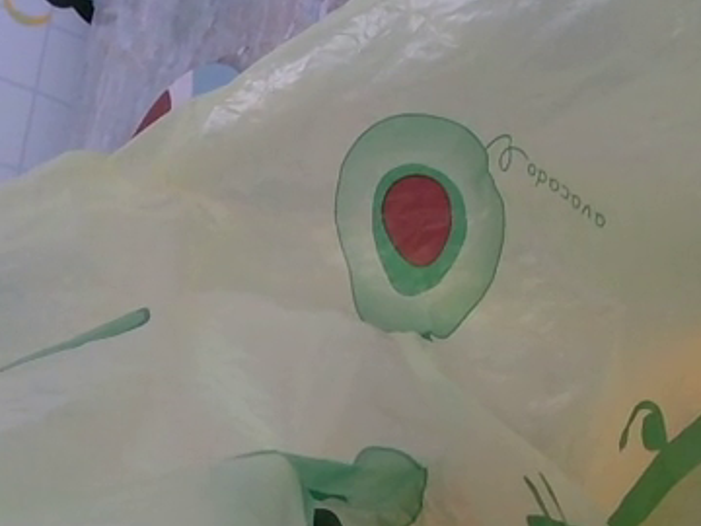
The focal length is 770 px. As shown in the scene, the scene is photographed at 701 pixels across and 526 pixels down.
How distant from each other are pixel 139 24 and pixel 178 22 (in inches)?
3.52

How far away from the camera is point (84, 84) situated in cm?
72.8

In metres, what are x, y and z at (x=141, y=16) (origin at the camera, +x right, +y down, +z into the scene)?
(-0.178, -0.209, 0.636)

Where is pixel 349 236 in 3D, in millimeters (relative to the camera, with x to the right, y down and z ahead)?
(0, -5, 147)

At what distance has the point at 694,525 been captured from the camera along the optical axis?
121 millimetres

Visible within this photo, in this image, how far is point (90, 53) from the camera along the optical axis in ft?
2.420

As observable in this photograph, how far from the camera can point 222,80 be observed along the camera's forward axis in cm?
46.1

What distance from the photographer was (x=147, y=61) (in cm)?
60.1

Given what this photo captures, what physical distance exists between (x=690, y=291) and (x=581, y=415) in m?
0.028

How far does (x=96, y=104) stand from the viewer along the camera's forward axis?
682 millimetres

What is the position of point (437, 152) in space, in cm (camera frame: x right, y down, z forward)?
(1.6, -2.0, 14.2)

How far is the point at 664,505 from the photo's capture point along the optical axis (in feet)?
0.409

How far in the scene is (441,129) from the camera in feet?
0.462

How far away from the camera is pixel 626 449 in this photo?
5.15 inches
